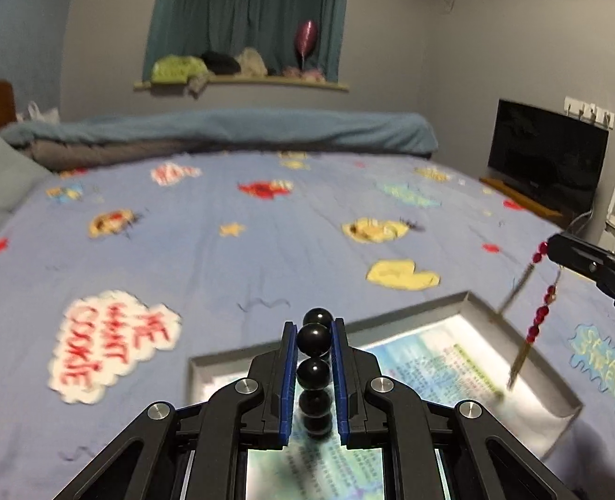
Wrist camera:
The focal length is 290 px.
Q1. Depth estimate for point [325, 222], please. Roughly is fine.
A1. 0.51 m.

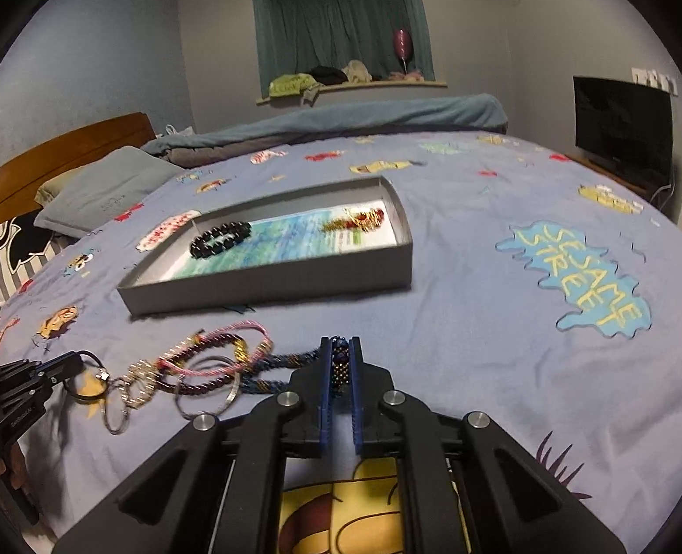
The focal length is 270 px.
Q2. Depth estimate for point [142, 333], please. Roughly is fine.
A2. 0.20 m.

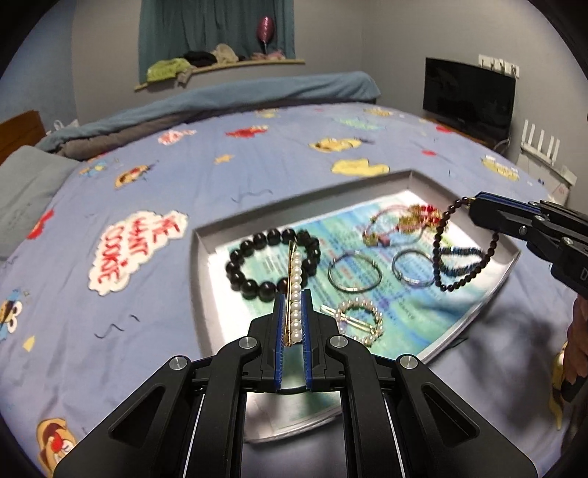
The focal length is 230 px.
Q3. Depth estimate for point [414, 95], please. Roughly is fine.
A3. 1.37 m.

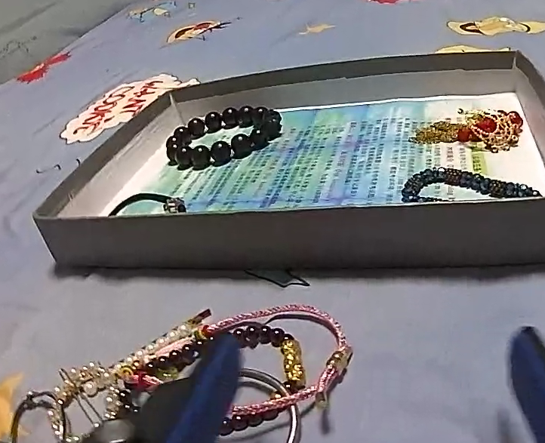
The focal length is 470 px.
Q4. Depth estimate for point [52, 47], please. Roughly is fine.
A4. 0.87 m.

